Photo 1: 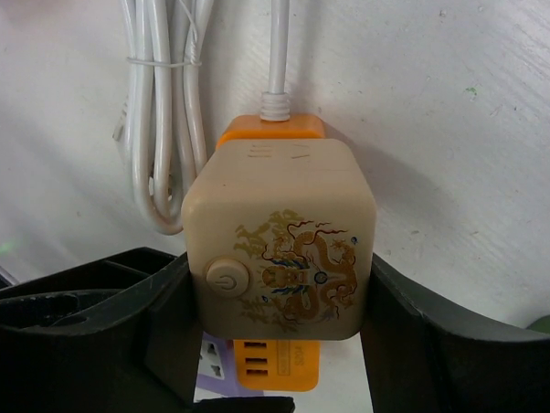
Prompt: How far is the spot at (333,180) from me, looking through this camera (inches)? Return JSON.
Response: {"value_in": 4.2}

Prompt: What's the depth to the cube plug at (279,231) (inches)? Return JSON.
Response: {"value_in": 4.1}

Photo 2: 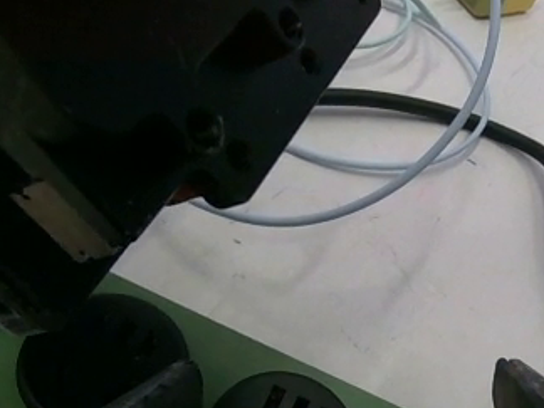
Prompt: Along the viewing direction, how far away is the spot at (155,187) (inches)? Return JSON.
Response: {"value_in": 2.5}

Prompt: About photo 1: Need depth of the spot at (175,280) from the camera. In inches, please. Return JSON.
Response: {"value_in": 4.0}

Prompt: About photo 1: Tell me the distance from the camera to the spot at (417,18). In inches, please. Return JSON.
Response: {"value_in": 5.5}

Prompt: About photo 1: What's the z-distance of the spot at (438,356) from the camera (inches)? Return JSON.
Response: {"value_in": 2.7}

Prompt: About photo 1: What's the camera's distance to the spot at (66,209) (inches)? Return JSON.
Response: {"value_in": 11.3}

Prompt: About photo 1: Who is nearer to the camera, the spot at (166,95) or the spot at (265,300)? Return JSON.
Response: {"value": "spot at (265,300)"}

